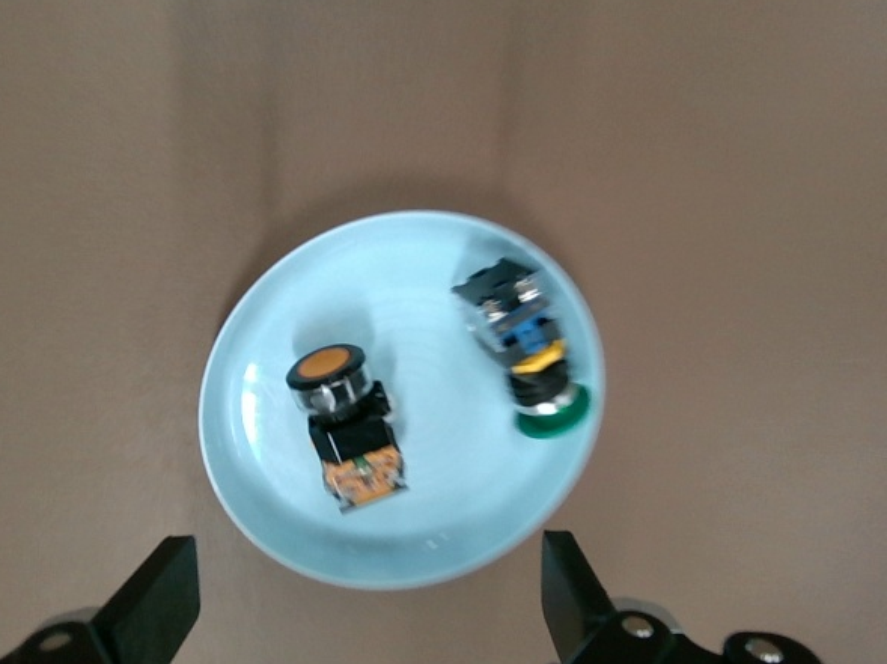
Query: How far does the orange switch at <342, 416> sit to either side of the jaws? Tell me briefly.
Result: It's 18 mm to the left.
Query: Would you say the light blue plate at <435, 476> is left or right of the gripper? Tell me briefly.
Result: Going by the photo, right.
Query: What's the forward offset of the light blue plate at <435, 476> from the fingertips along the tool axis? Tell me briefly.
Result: Around 133 mm forward.
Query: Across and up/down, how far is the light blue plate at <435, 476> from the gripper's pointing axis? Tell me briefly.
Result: You'd move 23 mm to the right and 27 mm down.
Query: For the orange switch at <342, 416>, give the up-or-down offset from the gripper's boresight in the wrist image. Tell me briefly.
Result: Move 17 mm up.
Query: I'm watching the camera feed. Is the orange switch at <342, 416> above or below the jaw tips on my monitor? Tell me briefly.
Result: In the image, the orange switch at <342, 416> is above the jaw tips.
